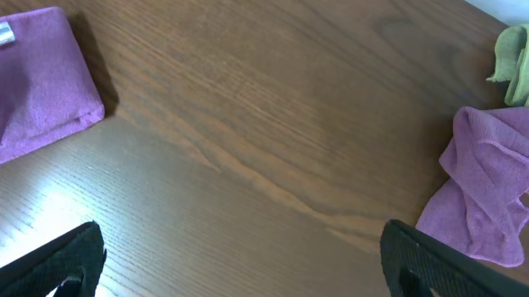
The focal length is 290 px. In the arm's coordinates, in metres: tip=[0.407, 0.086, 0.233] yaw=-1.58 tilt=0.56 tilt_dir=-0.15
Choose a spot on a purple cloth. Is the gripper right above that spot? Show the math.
Purple cloth: pixel (26, 78)
Spot straight below the gripper: (218, 194)
Gap right in the image ≈ -0.197 m
Gap up in the image ≈ 0.115 m
Image right, in the arm's axes = (cos(yaw), sin(yaw)) = (cos(-1.58), sin(-1.58)) = (-0.009, -1.000)
Image up, in the arm's axes = (-sin(yaw), cos(yaw)) = (1.000, -0.009)
Move = gap right × image right + gap up × image up = -0.197 × (-0.009, -1.000) + 0.115 × (1.000, -0.009) = (0.117, 0.196) m
Goal = tip + move = (0.407, 0.086) + (0.117, 0.196) = (0.524, 0.282) m
Distance to move = √(0.117² + 0.196²) = 0.228 m
Lined up (within 0.02 m)? 0.228 ≥ 0.02, so no
